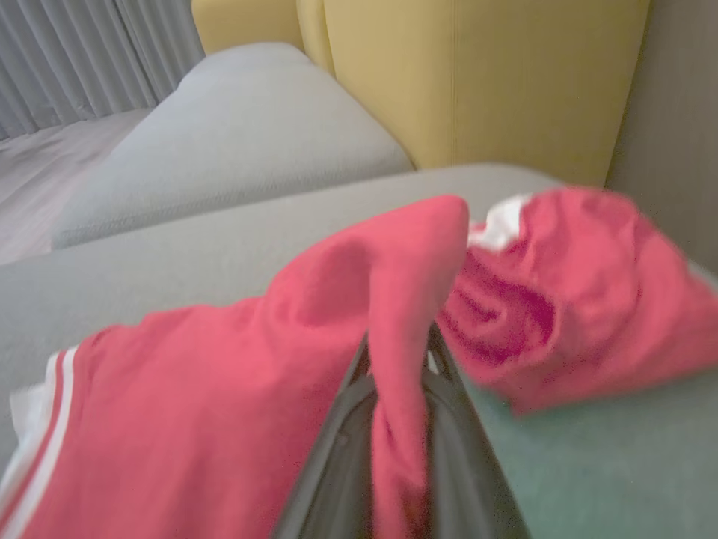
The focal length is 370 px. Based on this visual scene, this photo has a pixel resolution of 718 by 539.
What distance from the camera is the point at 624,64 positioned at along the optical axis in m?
0.49

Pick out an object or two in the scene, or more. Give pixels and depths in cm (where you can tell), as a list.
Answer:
- seat [668, 449]: 13.5 cm
- garment [218, 418]

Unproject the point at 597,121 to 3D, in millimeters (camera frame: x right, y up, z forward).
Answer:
(356, 223, 531)

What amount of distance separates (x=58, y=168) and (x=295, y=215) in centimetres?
240.9

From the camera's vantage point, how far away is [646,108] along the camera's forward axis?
1.659 ft

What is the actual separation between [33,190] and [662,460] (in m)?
2.46

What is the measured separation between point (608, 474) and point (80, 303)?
0.34 meters

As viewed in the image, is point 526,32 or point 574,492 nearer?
point 574,492

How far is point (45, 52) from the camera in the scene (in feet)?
9.71

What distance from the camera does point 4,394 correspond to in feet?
0.70

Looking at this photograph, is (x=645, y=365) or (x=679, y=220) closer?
(x=645, y=365)

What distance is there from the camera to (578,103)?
1.665 ft

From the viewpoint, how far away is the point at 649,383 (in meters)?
0.14

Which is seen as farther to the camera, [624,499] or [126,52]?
[126,52]

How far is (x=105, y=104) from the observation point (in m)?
3.20

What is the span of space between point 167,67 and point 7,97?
1.22 metres

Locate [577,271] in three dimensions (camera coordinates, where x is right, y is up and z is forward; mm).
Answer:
(115, -1, 185)

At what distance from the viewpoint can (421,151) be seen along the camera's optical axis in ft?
1.97
